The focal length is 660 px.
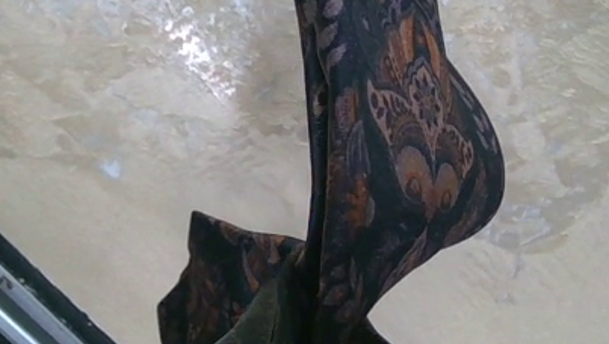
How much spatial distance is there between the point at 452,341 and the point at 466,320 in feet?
0.046

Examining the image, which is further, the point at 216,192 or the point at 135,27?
the point at 216,192

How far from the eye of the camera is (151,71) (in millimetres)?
250

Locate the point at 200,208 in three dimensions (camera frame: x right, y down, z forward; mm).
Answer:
(-44, 15, 280)

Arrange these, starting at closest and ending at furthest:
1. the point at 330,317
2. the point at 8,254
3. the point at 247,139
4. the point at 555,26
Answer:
the point at 330,317 → the point at 555,26 → the point at 247,139 → the point at 8,254

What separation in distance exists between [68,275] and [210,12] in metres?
0.139

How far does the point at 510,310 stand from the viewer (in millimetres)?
306

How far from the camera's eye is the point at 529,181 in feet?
0.894

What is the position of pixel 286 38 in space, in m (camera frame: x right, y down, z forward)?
(-0.007, -0.050, 0.243)

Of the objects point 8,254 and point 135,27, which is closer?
point 135,27

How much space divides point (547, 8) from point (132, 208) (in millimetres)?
185

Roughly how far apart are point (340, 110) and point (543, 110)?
17.4cm

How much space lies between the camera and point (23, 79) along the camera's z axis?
0.252m

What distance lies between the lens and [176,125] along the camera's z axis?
0.261 meters

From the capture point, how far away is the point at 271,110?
25.8 centimetres

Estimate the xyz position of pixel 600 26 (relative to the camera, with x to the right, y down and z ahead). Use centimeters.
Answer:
(11.1, -5.4, 23.9)

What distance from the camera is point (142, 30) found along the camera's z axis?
24.2cm

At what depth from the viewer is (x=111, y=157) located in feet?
0.880

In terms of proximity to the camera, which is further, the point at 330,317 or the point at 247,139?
the point at 247,139

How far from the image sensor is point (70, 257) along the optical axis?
0.962ft

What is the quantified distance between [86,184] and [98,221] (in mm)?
18

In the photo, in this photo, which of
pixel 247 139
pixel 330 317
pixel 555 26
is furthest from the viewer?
pixel 247 139

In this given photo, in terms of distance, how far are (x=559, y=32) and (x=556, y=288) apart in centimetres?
12.3
